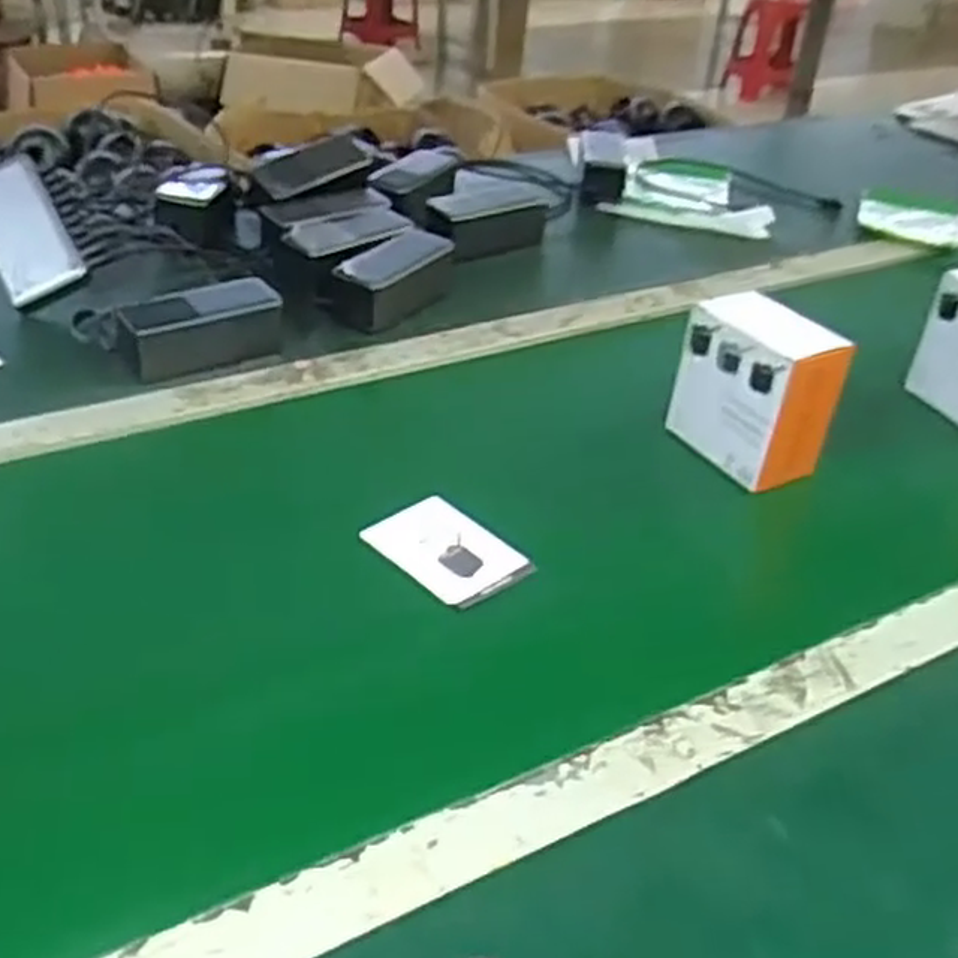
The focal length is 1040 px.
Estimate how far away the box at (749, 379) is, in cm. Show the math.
Endpoints: (787, 306), (727, 477)
Physical size ≈ 13.5 cm
Apparent size = √((787 - 727)² + (477 - 306)²) = 181 px
Depth = focal length · physical size / apparent size = 1040 · 13.5 / 181 = 77.6 cm
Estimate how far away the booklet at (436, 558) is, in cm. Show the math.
Endpoints: (359, 535), (533, 568)
Physical size ≈ 11.8 cm
Apparent size = √((533 - 359)² + (568 - 535)²) = 177 px
Depth = focal length · physical size / apparent size = 1040 · 11.8 / 177 = 69.3 cm
